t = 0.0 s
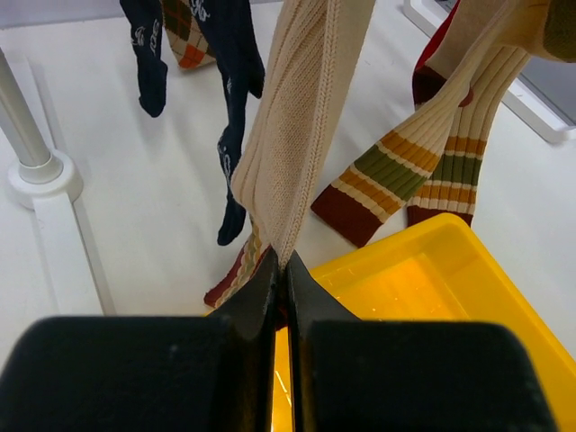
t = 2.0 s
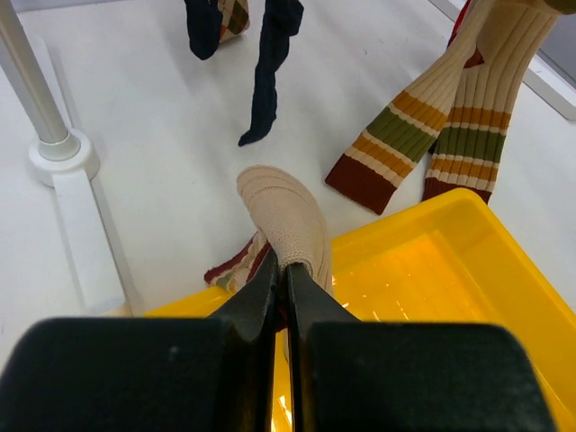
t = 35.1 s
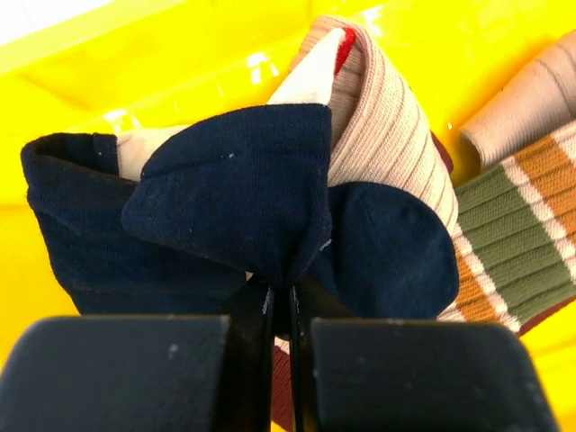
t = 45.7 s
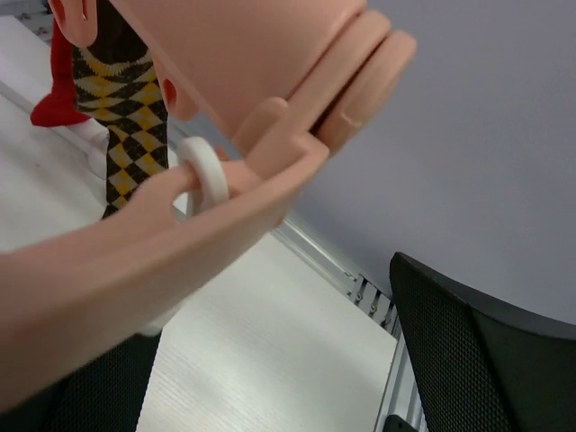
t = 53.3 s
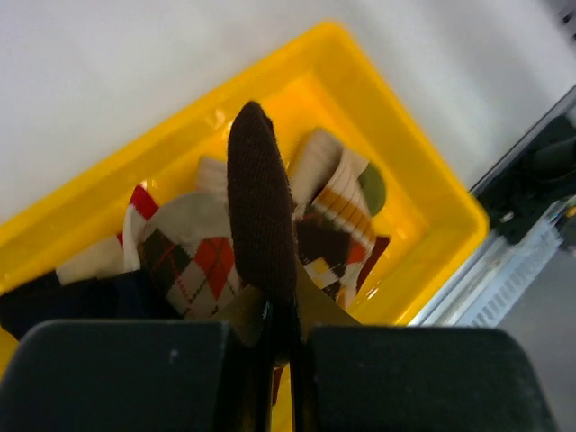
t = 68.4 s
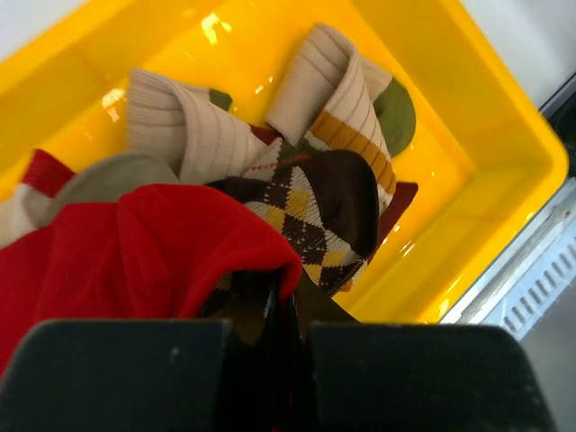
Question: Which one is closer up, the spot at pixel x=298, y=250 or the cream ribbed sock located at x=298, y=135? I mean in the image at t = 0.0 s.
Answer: the cream ribbed sock located at x=298, y=135

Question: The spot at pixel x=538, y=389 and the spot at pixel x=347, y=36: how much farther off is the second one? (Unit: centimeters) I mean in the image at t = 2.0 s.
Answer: 50.0 cm

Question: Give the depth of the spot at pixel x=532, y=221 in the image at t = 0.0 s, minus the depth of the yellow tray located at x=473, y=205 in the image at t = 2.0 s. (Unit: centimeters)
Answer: 10.3 cm

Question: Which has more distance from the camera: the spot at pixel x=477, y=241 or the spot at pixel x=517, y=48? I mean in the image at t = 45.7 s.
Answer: the spot at pixel x=477, y=241

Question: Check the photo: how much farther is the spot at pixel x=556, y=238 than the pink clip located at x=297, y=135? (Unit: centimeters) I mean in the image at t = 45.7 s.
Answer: 36.5 cm

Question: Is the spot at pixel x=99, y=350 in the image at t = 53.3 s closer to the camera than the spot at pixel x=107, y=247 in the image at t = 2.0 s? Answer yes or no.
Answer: yes

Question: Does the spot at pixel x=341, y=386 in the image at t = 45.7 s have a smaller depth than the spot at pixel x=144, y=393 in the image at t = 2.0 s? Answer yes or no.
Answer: no

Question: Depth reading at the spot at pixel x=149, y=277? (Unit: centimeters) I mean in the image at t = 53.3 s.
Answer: 25.6 cm

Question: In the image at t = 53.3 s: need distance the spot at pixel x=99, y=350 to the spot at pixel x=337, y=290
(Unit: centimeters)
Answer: 27.5 cm

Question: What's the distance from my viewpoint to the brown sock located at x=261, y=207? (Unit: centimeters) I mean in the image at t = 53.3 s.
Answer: 8.9 cm

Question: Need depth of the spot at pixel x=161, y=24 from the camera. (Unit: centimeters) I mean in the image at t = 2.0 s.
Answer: 48.9 cm

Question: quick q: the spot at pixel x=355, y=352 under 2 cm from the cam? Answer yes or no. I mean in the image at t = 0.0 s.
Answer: no

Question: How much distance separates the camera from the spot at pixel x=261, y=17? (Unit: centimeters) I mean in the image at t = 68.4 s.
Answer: 23.7 cm

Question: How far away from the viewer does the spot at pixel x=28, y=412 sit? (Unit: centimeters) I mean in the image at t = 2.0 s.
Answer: 2.9 cm

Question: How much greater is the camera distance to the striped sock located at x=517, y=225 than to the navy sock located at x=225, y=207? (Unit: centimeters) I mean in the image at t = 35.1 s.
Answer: 5.8 cm

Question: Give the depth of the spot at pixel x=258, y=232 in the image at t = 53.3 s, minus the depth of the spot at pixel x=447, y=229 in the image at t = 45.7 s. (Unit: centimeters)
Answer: -41.4 cm

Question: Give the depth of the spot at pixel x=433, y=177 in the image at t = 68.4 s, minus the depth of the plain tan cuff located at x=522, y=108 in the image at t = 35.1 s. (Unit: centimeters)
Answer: 10.0 cm

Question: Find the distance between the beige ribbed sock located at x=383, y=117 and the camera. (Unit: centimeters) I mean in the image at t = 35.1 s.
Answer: 13.9 cm

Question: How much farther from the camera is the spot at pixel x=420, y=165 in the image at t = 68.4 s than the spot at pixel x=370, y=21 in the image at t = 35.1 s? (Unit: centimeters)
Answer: 7.9 cm

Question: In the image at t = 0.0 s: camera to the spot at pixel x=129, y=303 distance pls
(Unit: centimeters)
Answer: 30.7 cm

